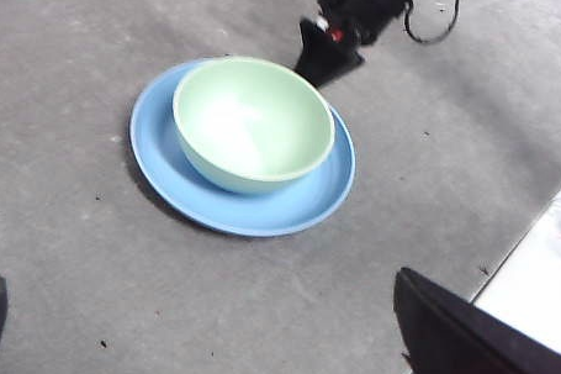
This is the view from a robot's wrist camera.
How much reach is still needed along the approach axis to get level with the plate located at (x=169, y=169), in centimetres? 34.1 cm.
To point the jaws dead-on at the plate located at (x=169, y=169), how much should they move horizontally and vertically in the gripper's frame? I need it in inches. Left 1.2 in and down 4.4 in.
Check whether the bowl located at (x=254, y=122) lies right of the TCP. Yes.
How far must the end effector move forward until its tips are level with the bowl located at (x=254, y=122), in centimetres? 40.4 cm.
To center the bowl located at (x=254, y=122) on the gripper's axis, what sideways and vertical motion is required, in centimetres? Right 4.8 cm and down 8.9 cm.
